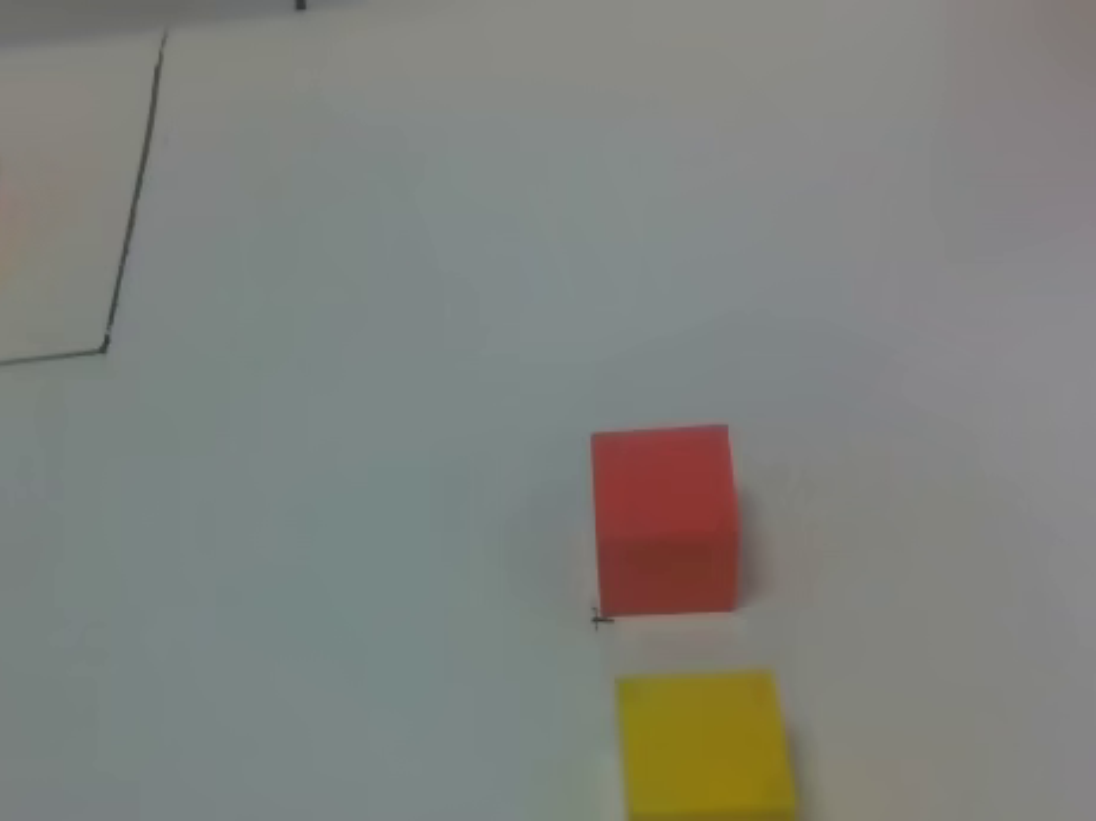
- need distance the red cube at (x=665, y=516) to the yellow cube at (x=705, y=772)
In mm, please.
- ~82mm
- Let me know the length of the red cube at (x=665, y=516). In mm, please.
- ~55mm
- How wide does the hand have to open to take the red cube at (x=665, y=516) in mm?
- ~39mm
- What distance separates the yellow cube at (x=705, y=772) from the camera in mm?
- ~359mm
